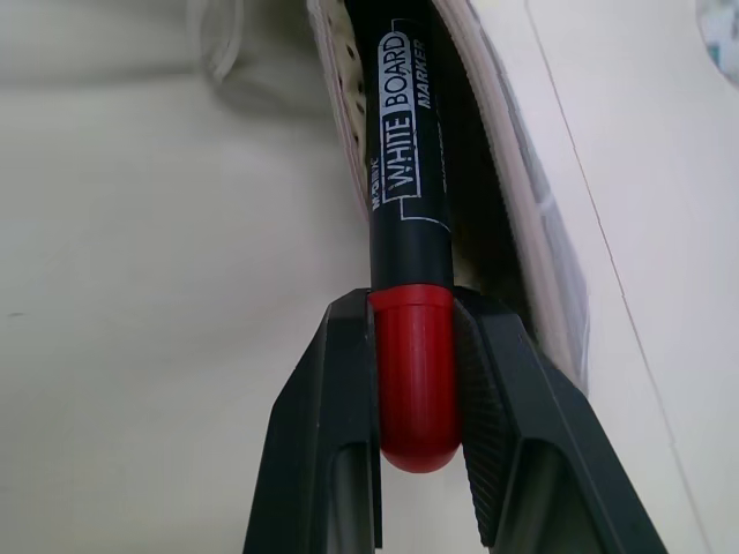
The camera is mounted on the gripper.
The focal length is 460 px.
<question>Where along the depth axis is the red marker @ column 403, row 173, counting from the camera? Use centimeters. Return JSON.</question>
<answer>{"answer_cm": 9.4}</answer>
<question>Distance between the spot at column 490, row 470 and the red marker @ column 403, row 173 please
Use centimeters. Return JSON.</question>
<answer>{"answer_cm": 5.8}</answer>
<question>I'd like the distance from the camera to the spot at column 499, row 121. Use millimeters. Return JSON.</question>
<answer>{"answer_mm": 92}</answer>
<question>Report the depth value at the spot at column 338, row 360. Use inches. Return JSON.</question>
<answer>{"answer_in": 2.8}</answer>
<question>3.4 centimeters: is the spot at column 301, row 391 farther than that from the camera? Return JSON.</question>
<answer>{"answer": true}</answer>
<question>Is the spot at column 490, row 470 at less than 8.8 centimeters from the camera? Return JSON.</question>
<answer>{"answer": true}</answer>
